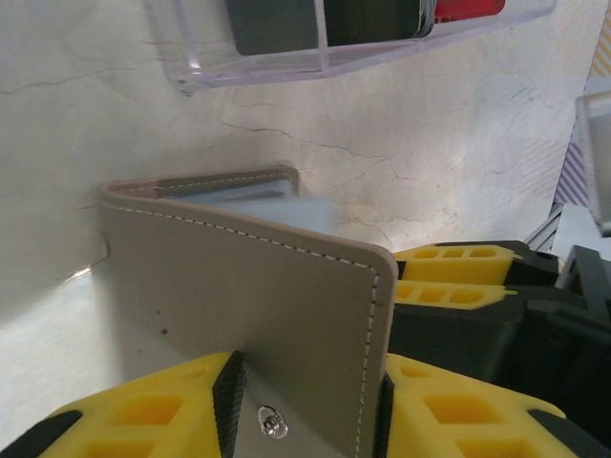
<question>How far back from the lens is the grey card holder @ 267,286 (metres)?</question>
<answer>0.077 metres.</answer>
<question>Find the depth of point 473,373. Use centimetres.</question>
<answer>11.0 centimetres.</answer>
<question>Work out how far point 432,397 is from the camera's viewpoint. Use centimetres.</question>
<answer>6.8 centimetres.</answer>
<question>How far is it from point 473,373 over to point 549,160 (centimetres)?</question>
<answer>41.7 centimetres.</answer>
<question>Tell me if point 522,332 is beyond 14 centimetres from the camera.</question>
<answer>No.</answer>
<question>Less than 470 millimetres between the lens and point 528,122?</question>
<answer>Yes.</answer>
